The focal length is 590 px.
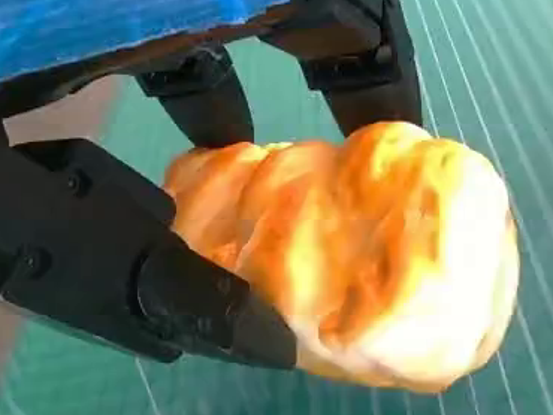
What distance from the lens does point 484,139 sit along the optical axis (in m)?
0.231

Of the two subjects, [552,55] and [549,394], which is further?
[552,55]

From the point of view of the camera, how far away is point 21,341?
25.3 cm

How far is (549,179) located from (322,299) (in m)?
0.119

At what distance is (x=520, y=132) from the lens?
0.227 meters

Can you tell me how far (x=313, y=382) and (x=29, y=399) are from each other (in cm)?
11.4

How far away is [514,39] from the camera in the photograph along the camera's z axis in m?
0.269

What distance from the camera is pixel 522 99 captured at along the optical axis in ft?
0.785

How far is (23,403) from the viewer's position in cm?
22.8

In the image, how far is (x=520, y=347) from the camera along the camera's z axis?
6.64 inches

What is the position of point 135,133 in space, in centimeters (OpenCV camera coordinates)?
(-8.2, -4.4, 34.7)

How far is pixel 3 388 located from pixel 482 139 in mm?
214

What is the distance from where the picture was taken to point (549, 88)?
0.778 ft

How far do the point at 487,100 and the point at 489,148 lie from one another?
0.032 meters

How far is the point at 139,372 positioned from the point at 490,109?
0.175m

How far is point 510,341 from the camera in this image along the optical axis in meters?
0.171

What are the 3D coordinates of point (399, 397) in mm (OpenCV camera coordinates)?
(36, 55, 172)

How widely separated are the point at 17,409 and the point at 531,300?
188 millimetres

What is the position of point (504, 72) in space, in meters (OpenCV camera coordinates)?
(0.103, -0.061, 0.256)

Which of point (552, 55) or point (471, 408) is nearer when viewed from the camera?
point (471, 408)
